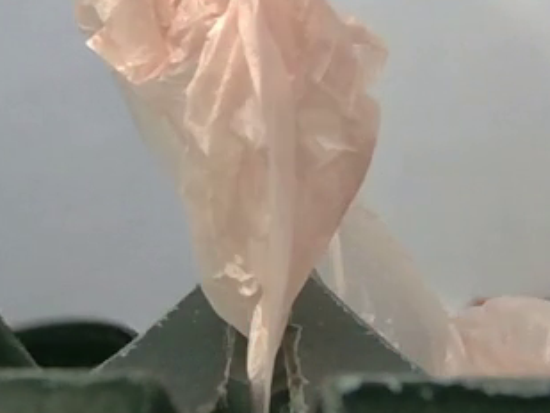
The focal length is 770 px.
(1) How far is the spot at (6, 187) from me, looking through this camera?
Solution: 884 mm
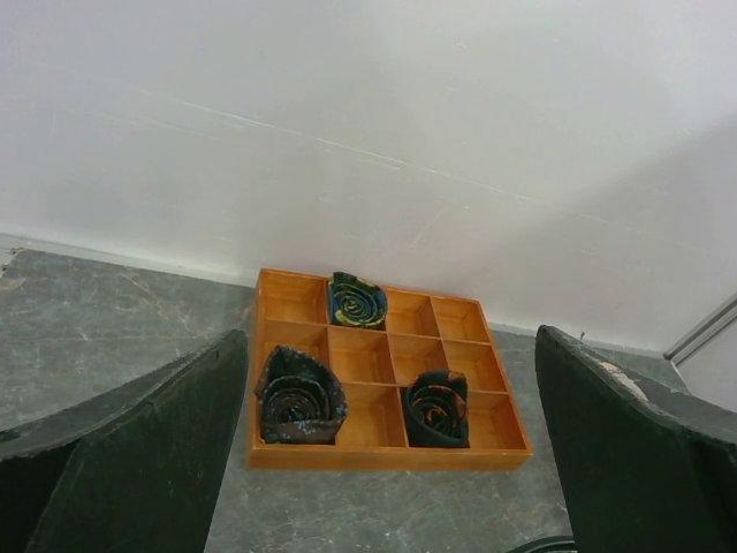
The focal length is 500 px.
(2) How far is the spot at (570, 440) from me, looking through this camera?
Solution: 115 mm
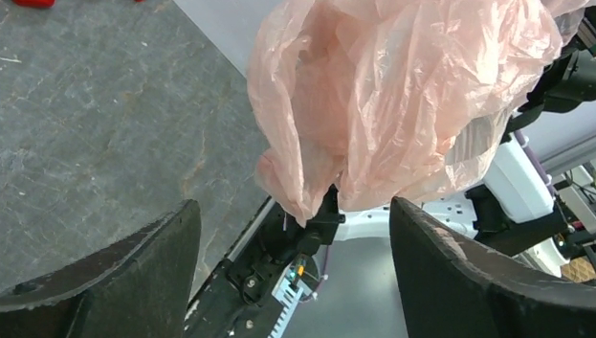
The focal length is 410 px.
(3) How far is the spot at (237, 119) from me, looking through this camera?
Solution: 745 mm
